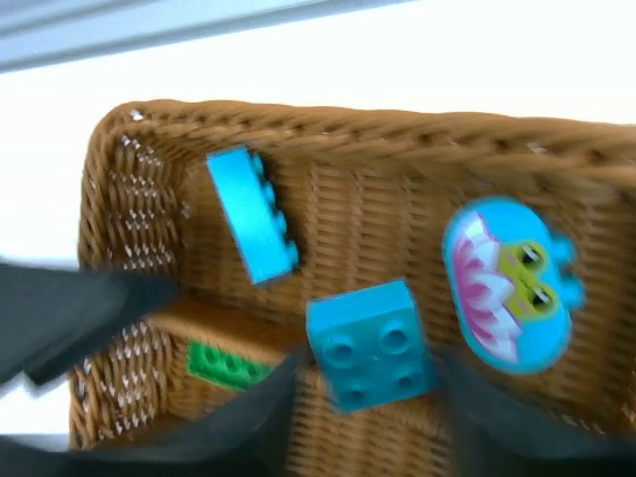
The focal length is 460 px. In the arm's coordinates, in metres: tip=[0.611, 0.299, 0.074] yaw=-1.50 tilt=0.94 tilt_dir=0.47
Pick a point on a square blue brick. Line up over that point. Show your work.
Square blue brick: at (371, 344)
Where the gripper would land: (370, 352)
Offset right in the image ≈ 0.003 m
Offset up in the image ≈ 0.004 m
Image right, in the arm's axes = (cos(yaw), sin(yaw)) = (cos(-1.50), sin(-1.50)) = (0.071, -0.997)
Image up, in the arm's axes = (-sin(yaw), cos(yaw)) = (0.997, 0.071)
Move = offset right · image right + offset up · image up = 0.003 · (0.071, -0.997) + 0.004 · (0.997, 0.071) = (0.004, -0.003) m
Goal = tip + move = (0.611, 0.299) + (0.004, -0.003) = (0.615, 0.296) m
Length of the move = √(0.004² + (-0.003)²) = 0.005 m
Already lined up (within 0.02 m)? 0.005 < 0.02, so yes
